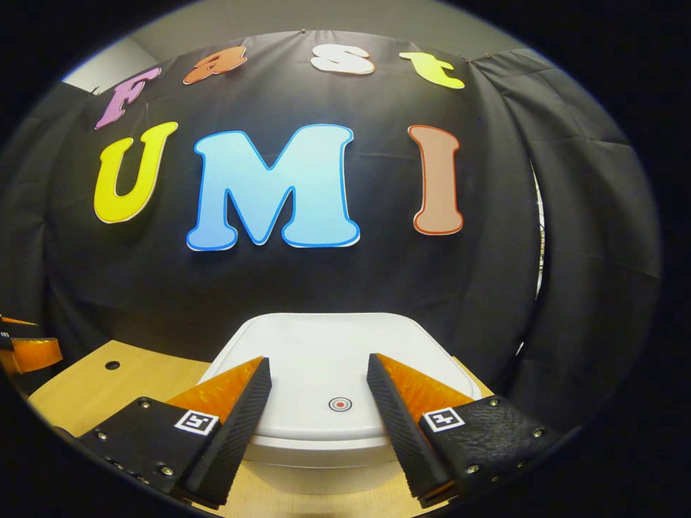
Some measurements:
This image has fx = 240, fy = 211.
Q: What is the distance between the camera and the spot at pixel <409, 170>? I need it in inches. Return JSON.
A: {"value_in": 17.7}
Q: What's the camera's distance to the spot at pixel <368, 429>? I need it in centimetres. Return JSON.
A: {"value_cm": 9.3}
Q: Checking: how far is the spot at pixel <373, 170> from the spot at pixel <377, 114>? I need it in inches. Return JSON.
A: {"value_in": 7.1}
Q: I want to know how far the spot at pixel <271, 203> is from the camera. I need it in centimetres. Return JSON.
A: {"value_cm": 39.8}
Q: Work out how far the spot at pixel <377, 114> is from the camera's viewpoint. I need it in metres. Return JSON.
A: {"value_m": 0.428}
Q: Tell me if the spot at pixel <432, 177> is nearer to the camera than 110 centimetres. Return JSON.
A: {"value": true}
